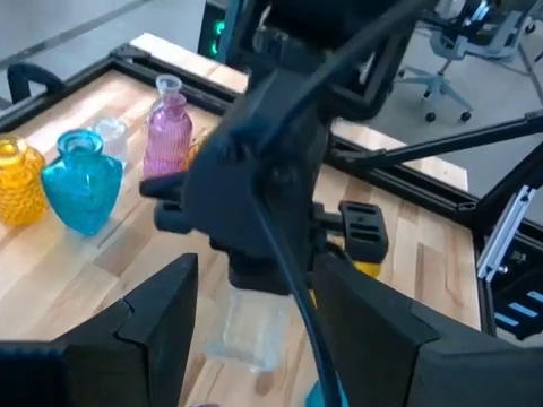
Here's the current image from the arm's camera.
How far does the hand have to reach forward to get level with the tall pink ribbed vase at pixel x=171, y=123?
Roughly 40.4 cm.
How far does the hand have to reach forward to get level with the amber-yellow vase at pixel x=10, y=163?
Roughly 28.7 cm.
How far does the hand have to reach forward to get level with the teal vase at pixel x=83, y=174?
Roughly 28.3 cm.
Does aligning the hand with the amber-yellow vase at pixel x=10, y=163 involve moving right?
no
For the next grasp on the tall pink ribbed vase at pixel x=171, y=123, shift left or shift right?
The answer is left.
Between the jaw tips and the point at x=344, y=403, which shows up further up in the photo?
The jaw tips are further up in the photo.
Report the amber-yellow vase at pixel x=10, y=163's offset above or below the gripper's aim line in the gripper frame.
Move the gripper 3.5 cm down.
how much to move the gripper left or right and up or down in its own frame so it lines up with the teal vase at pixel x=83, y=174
It's 16.6 cm to the left and 4.6 cm down in the gripper's frame.
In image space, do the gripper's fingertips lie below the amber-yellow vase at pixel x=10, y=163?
Yes.
